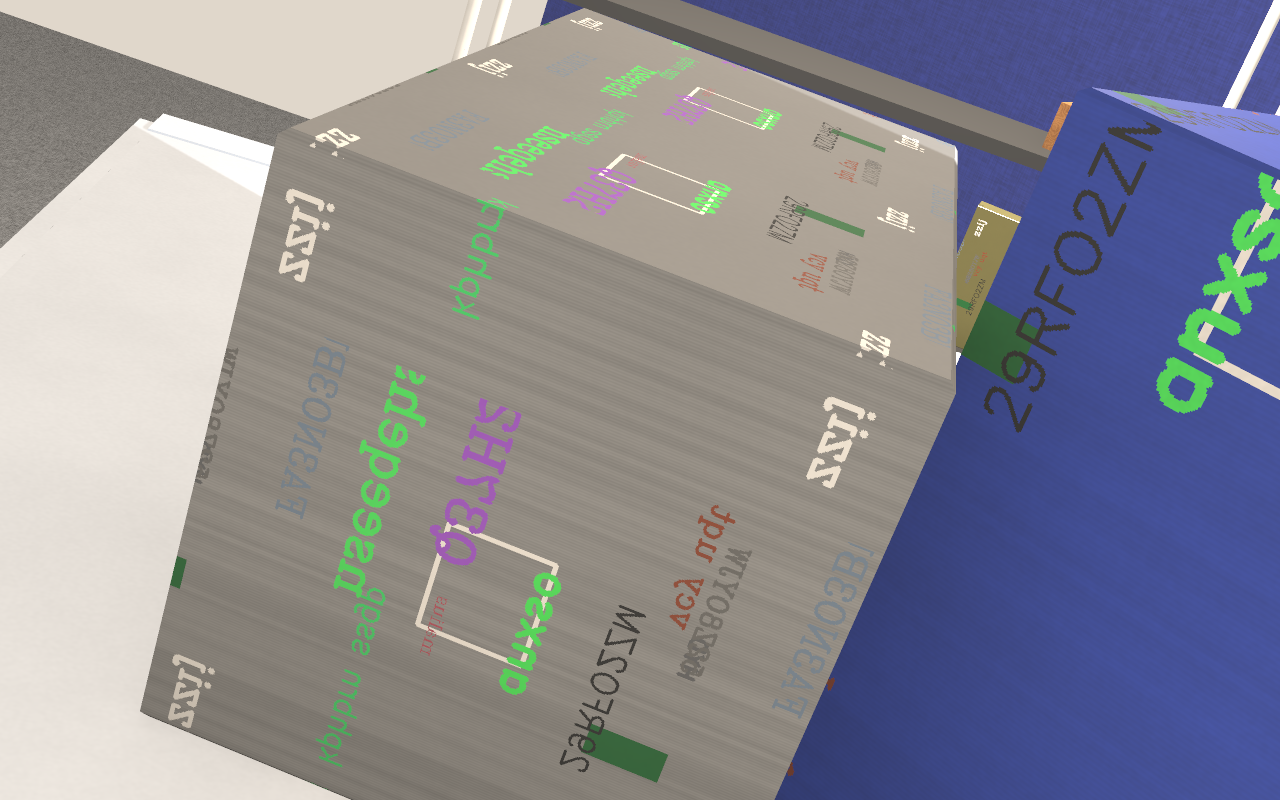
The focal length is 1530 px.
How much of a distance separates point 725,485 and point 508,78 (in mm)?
71

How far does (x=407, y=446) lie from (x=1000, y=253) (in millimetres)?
1729

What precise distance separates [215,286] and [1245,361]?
0.635ft

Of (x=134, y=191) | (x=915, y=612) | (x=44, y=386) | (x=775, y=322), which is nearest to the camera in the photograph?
(x=775, y=322)

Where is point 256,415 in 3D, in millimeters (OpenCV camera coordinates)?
(-39, 2, 156)

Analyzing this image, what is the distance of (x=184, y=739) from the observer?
6.72 inches

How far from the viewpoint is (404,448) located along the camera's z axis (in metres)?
0.154

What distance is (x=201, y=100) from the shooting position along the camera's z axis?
4.502 metres

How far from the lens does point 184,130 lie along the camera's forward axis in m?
0.357

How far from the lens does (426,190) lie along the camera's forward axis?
0.144 metres

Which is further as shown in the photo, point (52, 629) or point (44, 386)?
point (44, 386)

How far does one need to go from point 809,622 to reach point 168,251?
0.183m

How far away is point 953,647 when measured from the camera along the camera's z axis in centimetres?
17.4

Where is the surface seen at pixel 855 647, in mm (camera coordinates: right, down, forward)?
(26, 30, 183)

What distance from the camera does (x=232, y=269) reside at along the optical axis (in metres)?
0.294

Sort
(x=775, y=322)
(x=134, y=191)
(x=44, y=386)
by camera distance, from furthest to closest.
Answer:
(x=134, y=191) > (x=44, y=386) > (x=775, y=322)

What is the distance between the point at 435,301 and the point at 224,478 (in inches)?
1.24

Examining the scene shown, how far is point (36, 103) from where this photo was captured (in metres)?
4.019

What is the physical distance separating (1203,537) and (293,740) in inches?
3.89

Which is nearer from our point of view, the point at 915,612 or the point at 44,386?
the point at 915,612

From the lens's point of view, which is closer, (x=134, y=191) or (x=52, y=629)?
(x=52, y=629)

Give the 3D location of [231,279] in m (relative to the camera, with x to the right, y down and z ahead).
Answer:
(-0.077, -0.023, 0.289)

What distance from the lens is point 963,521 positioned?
0.564 feet
